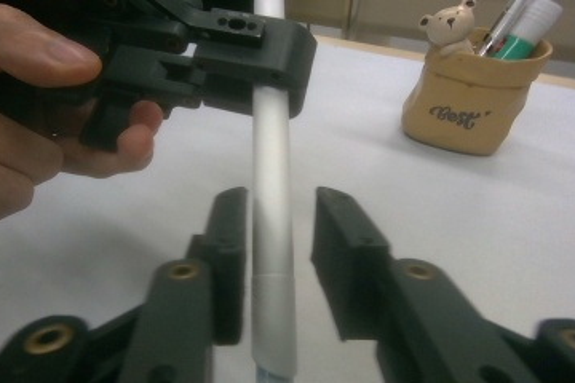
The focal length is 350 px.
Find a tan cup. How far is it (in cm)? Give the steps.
Position in the image: (463, 106)
Opposite edges: (425, 63), (520, 110)
Span in the image = √((520 - 425)² + (110 - 63)²) = 106 px
True span ≈ 7.5 cm
Distance = focal length × true span / span in the image = 350 × 7.5 / 106 = 24.8 cm
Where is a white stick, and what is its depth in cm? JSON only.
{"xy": [272, 307], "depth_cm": 10.1}
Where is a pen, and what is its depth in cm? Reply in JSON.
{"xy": [503, 24], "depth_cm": 24.0}
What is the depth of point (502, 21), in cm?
24.1
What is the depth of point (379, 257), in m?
0.071
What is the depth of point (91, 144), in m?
0.146
